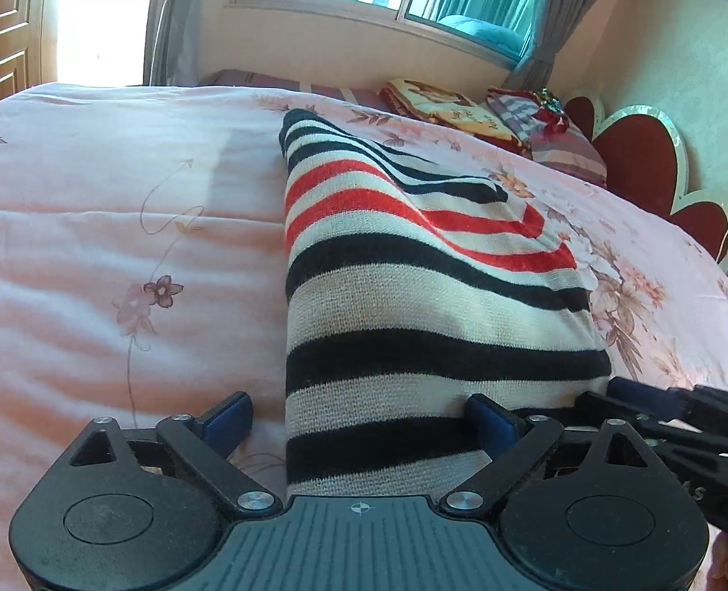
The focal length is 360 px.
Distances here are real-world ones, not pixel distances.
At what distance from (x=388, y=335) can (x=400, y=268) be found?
3.2 centimetres

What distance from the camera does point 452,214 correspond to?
0.238m

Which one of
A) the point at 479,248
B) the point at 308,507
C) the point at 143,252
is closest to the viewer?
the point at 308,507

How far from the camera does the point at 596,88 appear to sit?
156.6 cm

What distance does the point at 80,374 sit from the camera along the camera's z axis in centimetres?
12.3

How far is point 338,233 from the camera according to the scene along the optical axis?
15.8cm

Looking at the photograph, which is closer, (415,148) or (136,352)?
(136,352)

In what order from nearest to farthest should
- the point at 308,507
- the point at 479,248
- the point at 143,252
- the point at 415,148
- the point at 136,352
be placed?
the point at 308,507 < the point at 136,352 < the point at 143,252 < the point at 479,248 < the point at 415,148

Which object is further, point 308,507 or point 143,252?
point 143,252

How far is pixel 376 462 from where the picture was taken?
4.11 inches

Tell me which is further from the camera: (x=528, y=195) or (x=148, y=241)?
(x=528, y=195)

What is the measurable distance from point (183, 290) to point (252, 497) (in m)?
0.142

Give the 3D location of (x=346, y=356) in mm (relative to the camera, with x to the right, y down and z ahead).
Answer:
(-6, 22, 128)

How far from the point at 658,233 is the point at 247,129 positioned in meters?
0.813

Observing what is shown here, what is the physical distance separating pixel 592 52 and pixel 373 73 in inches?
57.07

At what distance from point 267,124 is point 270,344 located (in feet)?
0.912

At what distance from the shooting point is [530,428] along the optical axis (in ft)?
0.315

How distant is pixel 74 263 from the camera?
0.159 meters

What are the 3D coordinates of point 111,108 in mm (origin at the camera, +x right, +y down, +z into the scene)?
(-294, -225, 296)

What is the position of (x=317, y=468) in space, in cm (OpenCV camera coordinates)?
(-1.5, 5.5, 10.4)

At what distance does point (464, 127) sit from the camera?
49.28 inches

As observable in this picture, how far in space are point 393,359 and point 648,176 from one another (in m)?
1.882

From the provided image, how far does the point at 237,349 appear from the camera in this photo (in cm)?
16.1
